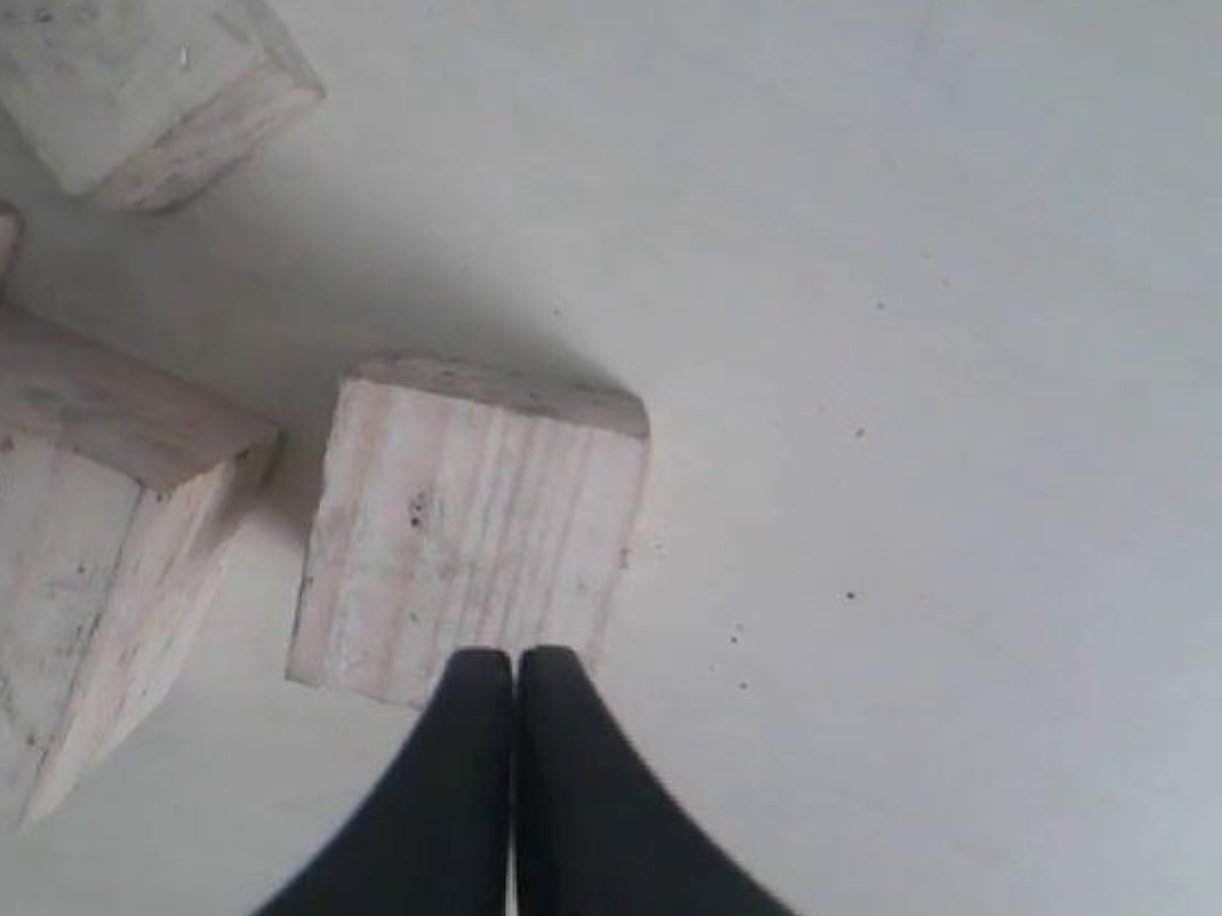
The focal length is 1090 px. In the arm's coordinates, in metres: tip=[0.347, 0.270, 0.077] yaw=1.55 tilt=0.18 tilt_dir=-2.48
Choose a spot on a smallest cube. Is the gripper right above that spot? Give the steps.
Smallest cube: pixel (136, 56)
Spot straight below the gripper: (537, 561)
Gap right in the picture ≈ -0.066 m
Gap up in the picture ≈ 0.075 m
Picture right, in the arm's axes = (cos(yaw), sin(yaw)) = (cos(1.55), sin(1.55)) = (0.021, 1.000)
Picture up, in the arm's axes = (-sin(yaw), cos(yaw)) = (-1.000, 0.021)
Move = gap right × picture right + gap up × picture up = -0.066 × (0.021, 1.000) + 0.075 × (-1.000, 0.021) = (-0.076, -0.064) m
Target = tip + move = (0.347, 0.270) + (-0.076, -0.064) = (0.271, 0.206) m
Length of the move = √((-0.076)² + (-0.064)²) = 0.099 m
Lined up (within 0.02 m)? 0.099 ≥ 0.02, so no
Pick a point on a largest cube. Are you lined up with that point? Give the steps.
Largest cube: pixel (21, 495)
Spot straight below the gripper: (537, 561)
Gap right in the picture ≈ -0.076 m
Gap up in the picture ≈ 0.010 m
Picture right, in the arm's axes = (cos(yaw), sin(yaw)) = (cos(1.55), sin(1.55)) = (0.021, 1.000)
Picture up, in the arm's axes = (-sin(yaw), cos(yaw)) = (-1.000, 0.021)
Move = gap right × picture right + gap up × picture up = -0.076 × (0.021, 1.000) + 0.010 × (-1.000, 0.021) = (-0.012, -0.076) m
Target = tip + move = (0.347, 0.270) + (-0.012, -0.076) = (0.335, 0.194) m
Length of the move = √((-0.012)² + (-0.076)²) = 0.077 m
Lined up (within 0.02 m)? 0.077 ≥ 0.02, so no
